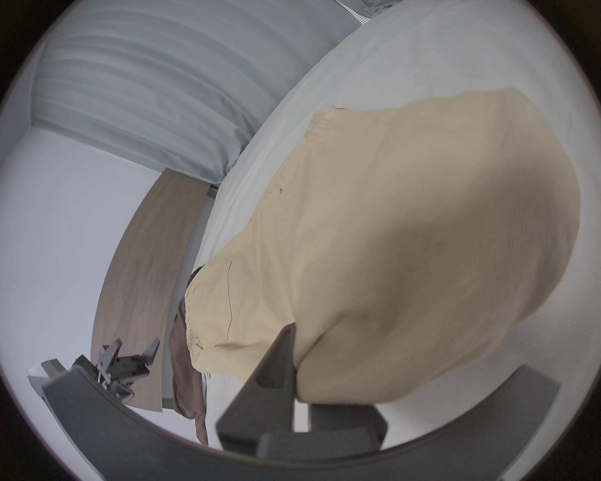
Depth check: which is nearer the camera, point <269, 181> or point <351, 145>?
Answer: Point <351, 145>.
camera distance: point <156, 283> less than point <239, 119>?
Answer: Yes.
Depth check: is point <171, 151> in front of point <172, 117> from the camera's point of view?
Answer: No.
Depth of point <156, 208> from the viewer in cm? Roughly is fine. Don't use digits.
Answer: Eighty-two centimetres.
What's the distance between point <172, 117> and point <156, 283> in cm? Roughly is fine. Don't use digits.
Answer: One hundred centimetres.
